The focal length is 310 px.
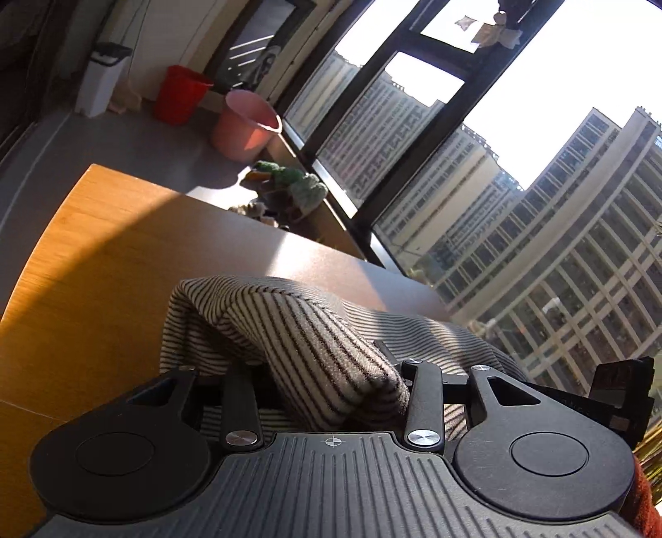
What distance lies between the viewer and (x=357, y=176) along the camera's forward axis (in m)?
1.583

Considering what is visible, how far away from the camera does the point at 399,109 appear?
55.43 inches

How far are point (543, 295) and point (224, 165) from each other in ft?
5.533

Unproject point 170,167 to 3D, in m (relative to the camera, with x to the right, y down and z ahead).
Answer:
(-0.788, -0.521, 1.290)

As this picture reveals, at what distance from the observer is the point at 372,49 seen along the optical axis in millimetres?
1576

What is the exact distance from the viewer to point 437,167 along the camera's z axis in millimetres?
1247

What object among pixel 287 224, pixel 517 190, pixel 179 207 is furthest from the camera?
pixel 287 224

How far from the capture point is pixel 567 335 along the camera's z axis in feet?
2.665

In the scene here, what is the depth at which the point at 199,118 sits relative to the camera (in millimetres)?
1809

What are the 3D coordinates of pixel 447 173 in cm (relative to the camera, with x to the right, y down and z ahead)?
(49.4, -43.5, 121.2)

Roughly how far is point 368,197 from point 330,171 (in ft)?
1.462

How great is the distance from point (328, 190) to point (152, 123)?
115.4 centimetres

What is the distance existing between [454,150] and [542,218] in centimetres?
49.3

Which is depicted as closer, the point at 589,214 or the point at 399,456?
the point at 399,456

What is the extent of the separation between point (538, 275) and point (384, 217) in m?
0.752

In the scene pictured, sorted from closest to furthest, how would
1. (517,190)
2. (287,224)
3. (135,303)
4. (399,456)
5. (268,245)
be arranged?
(399,456) → (135,303) → (268,245) → (517,190) → (287,224)

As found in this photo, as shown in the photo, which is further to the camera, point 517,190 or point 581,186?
point 517,190

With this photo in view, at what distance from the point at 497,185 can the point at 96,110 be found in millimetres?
1984

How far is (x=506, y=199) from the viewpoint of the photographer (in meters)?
1.026

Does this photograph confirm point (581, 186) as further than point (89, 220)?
Yes

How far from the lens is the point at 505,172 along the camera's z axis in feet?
3.378

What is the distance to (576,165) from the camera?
2.660 ft

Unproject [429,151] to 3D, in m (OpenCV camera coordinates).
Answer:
(0.426, -0.542, 1.236)
